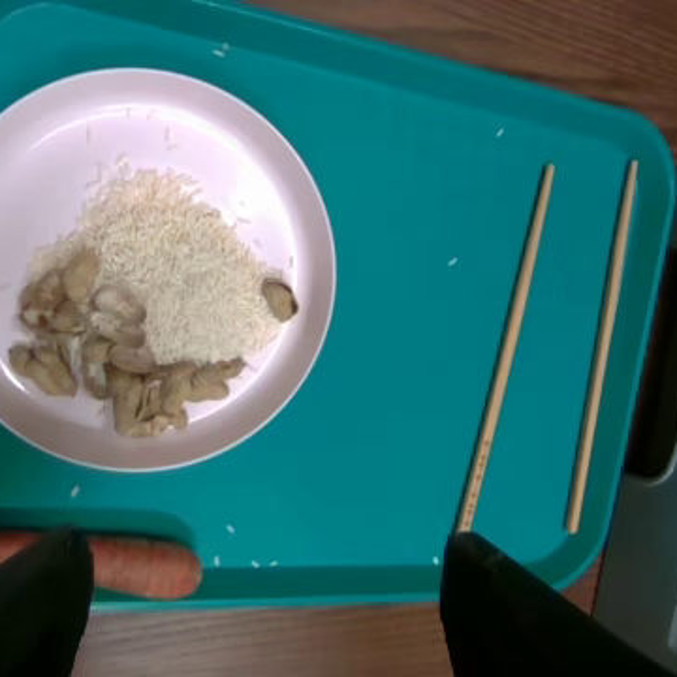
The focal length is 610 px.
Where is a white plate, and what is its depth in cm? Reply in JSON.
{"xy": [151, 119], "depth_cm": 28.6}
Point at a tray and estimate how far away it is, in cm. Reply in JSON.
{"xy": [314, 514], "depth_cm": 34.8}
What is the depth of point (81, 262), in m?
0.277
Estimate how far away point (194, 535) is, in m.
0.329
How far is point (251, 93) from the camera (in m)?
0.304
